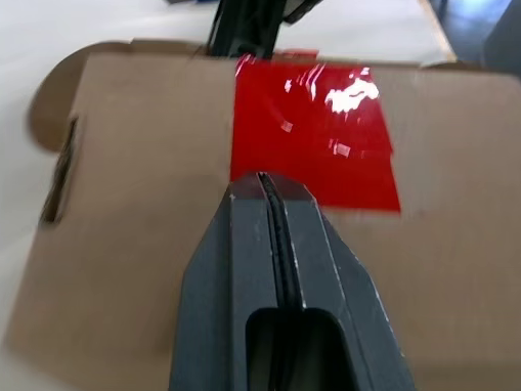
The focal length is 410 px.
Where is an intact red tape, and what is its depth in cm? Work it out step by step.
Position in the image: (310, 125)
Edge pixels: (233, 129), (389, 139)
Apparent size = sqrt((389 - 233)^2 + (139 - 129)^2) = 156 px
Actual size ≈ 4.7 cm
Distance = focal length * actual size / apparent size = 410 * 4.7 / 156 = 12.4 cm
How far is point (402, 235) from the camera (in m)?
0.105
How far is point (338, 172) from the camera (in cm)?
11.2
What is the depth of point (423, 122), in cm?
12.5
